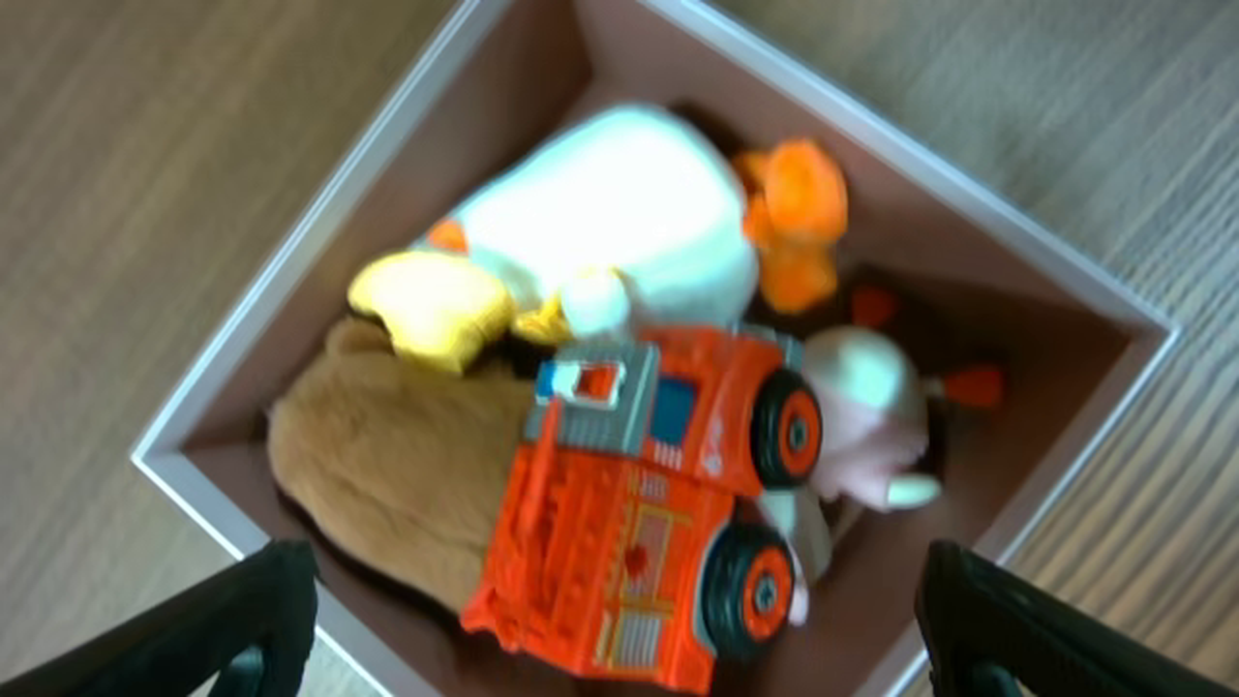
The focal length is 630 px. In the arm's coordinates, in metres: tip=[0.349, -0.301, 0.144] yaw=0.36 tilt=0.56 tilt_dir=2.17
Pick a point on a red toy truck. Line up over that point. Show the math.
Red toy truck: pixel (639, 583)
Going straight down, the gripper lands at: (646, 518)
Error right in the image ≈ -0.001 m
Error up in the image ≈ -0.015 m
Image right, in the arm's axes = (cos(yaw), sin(yaw)) = (cos(0.36), sin(0.36)) = (0.936, 0.352)
Image up, in the arm's axes = (-sin(yaw), cos(yaw)) = (-0.352, 0.936)
Move = error right · image right + error up · image up = -0.001 · (0.936, 0.352) + (-0.015) · (-0.352, 0.936) = (0.004, -0.014) m
Goal = tip + move = (0.349, -0.301) + (0.004, -0.014) = (0.353, -0.315) m
Length of the move = √(0.004² + (-0.014)²) = 0.015 m
Lined up before the move (within 0.02 m)? 0.015 < 0.02, so yes
